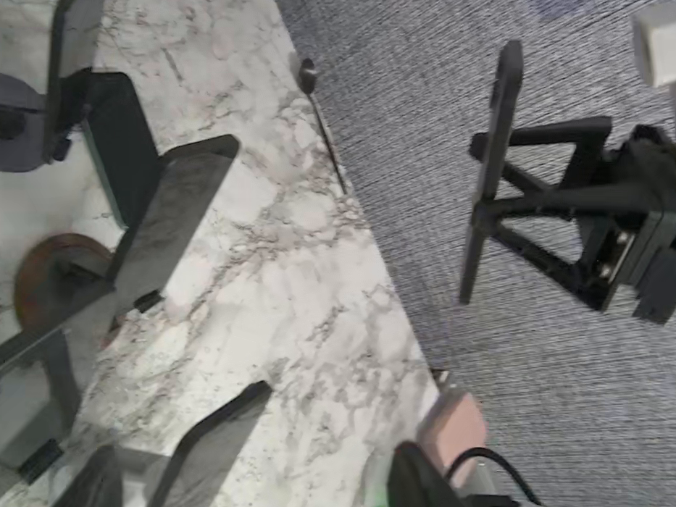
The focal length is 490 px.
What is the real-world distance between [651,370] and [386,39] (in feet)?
1.879

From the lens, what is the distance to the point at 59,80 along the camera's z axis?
258mm

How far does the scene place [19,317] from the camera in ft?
1.065

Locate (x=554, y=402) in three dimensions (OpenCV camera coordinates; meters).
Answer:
(0.318, 0.205, 0.842)

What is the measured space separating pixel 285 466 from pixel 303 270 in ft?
0.693

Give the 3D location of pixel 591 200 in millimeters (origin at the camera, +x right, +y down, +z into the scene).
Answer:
(122, -27, 266)

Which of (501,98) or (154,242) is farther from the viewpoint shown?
(154,242)

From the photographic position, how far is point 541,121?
0.719 metres

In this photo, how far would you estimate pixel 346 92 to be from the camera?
820 millimetres

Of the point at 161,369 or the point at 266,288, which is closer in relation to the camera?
the point at 161,369

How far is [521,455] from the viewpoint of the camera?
894 millimetres

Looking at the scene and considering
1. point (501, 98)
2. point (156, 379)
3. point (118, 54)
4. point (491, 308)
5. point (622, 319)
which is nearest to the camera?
point (501, 98)

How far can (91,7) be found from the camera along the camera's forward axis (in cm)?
26.3

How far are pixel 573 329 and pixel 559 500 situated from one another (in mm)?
278

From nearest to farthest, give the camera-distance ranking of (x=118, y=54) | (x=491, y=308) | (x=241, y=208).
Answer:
(x=118, y=54), (x=241, y=208), (x=491, y=308)

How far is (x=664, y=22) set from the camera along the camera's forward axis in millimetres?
240

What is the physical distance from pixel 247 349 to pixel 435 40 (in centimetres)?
51.4

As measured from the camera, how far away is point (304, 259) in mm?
634

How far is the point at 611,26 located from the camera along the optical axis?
0.652 meters

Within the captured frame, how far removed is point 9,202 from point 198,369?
216mm

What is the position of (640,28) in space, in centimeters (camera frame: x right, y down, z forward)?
(14.0, -10.1, 24.9)

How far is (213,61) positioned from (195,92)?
0.067 metres

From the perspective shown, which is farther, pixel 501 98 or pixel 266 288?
pixel 266 288
